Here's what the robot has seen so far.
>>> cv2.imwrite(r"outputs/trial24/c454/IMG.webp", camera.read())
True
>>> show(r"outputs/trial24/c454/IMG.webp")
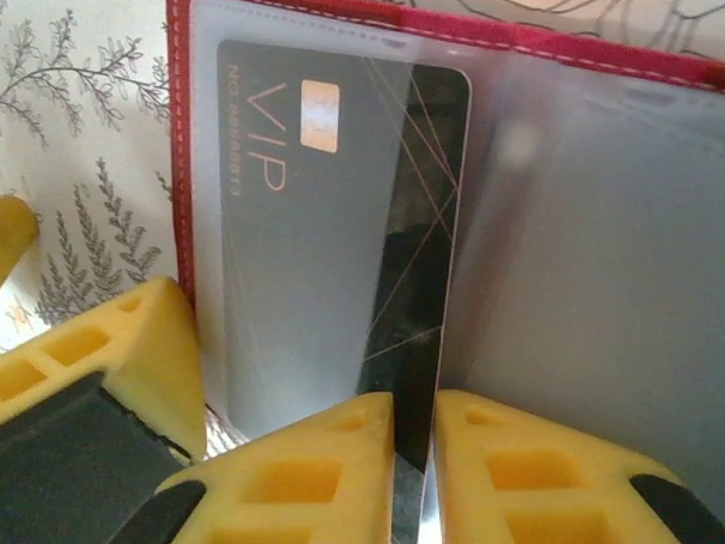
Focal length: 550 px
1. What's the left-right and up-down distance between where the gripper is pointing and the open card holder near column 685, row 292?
Right by 3.4 cm, up by 3.2 cm.
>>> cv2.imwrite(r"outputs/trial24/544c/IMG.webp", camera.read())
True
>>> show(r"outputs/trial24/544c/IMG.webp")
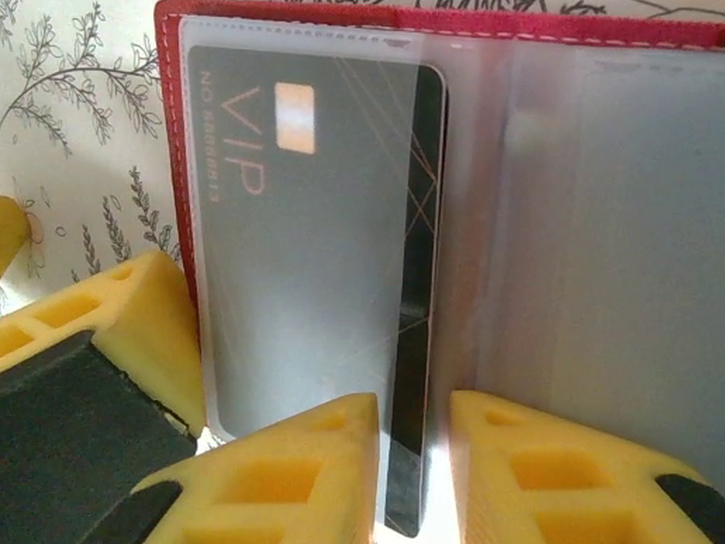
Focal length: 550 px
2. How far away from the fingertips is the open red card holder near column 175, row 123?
About 7.6 cm.
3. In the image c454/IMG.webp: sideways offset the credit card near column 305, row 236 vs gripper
Left by 2.0 cm.
